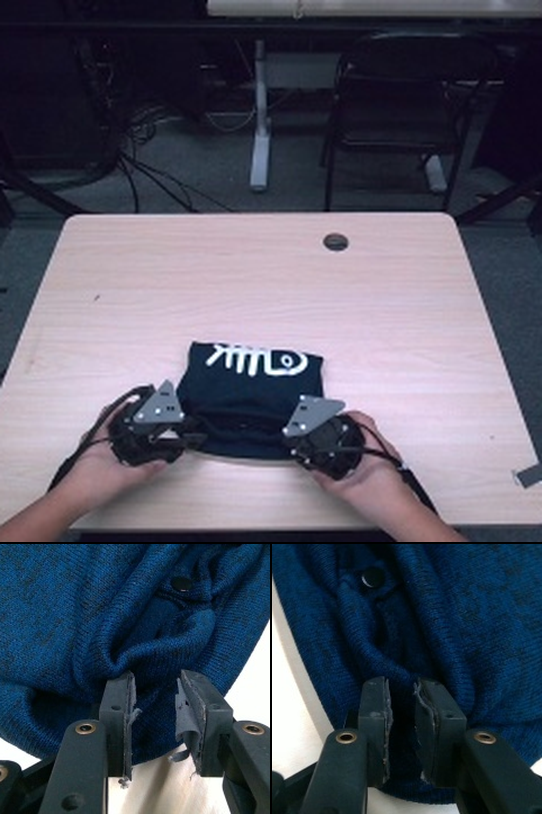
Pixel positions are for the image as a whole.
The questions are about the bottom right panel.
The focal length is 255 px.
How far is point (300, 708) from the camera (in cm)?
12.0
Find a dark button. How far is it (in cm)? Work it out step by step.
Location: (374, 577)
Opposite edges: (361, 577), (384, 577)
Size in pixels = 384 - 361 = 23 px
Physical size ≈ 1.1 cm
Distance = focal length × physical size / size in pixels = 255 × 1.1 / 23 = 12.2 cm
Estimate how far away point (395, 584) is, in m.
0.116
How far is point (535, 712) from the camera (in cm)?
10.2
